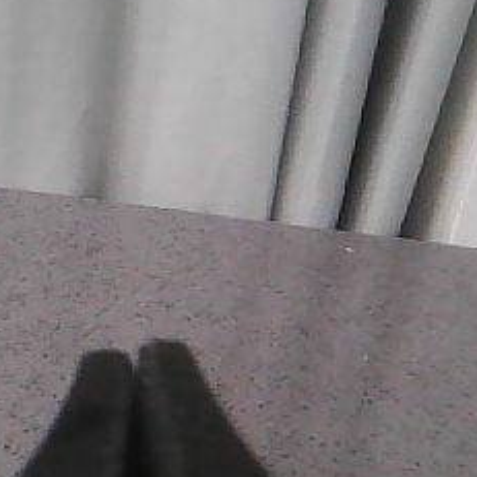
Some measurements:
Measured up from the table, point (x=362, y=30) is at 15 cm.
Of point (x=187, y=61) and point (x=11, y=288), point (x=187, y=61) is higher.
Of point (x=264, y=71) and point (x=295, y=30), point (x=295, y=30) is higher.
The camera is 33 cm above the table.
